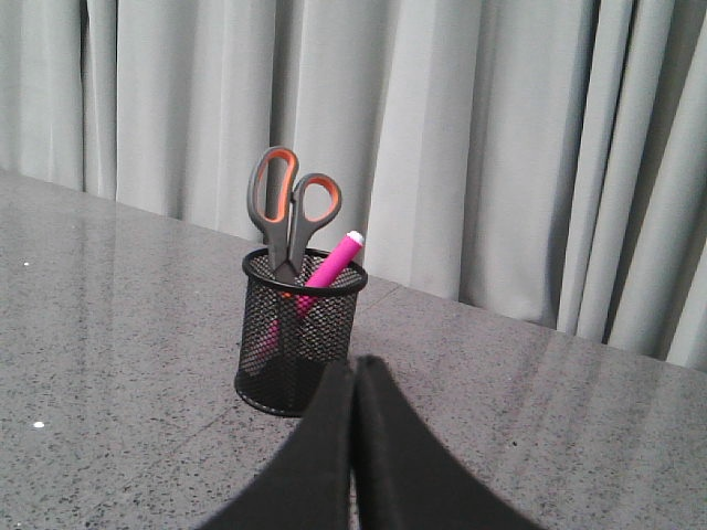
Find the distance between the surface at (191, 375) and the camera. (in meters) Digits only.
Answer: 0.402
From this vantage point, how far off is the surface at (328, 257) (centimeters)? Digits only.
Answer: 40.6
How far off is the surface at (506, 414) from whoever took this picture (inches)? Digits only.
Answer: 16.5
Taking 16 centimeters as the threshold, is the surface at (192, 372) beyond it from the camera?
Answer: yes
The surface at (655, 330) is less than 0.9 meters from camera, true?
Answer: yes
